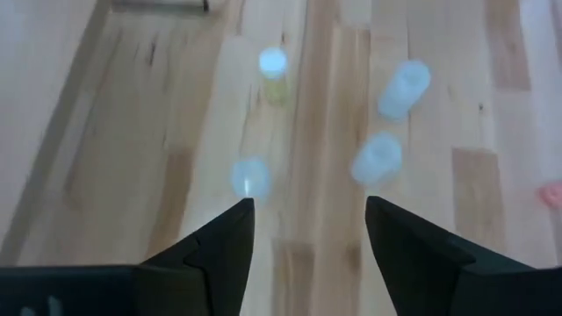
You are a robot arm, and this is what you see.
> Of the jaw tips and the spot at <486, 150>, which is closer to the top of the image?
the spot at <486, 150>
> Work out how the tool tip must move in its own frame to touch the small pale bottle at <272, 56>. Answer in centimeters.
left by 2.1 centimeters, up by 5.7 centimeters, forward by 18.0 centimeters
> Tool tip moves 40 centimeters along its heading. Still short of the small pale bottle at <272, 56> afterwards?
no
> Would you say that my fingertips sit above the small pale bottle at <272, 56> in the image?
no
